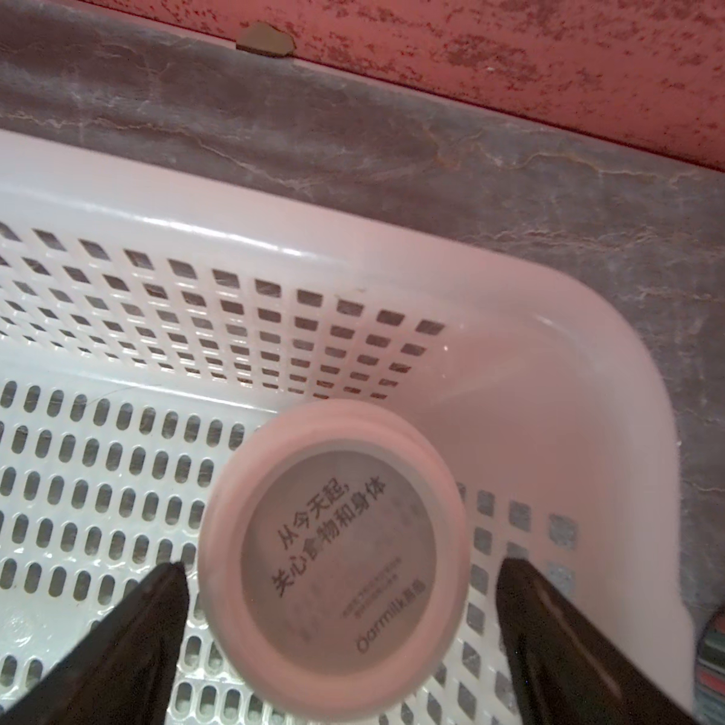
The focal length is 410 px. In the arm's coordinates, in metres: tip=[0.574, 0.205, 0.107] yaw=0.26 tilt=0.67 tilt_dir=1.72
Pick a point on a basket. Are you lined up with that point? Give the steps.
Basket: at (578, 351)
Spot straight below the gripper: (336, 576)
Error right in the image ~ 0.054 m
Error up in the image ~ 0.050 m
Image right, in the arm's axes = (cos(yaw), sin(yaw)) = (cos(0.26), sin(0.26)) = (0.966, 0.257)
Image up, in the arm's axes = (-sin(yaw), cos(yaw)) = (-0.257, 0.966)
Move = error right * image right + error up * image up = 0.054 * (0.966, 0.257) + 0.050 * (-0.257, 0.966) = (0.039, 0.062) m
Target = tip + move = (0.574, 0.205) + (0.039, 0.062) = (0.613, 0.267) m
Length of the move = sqrt(0.039**2 + 0.062**2) = 0.073 m
Lined up (within 0.02 m)? 0.073 >= 0.02, so no
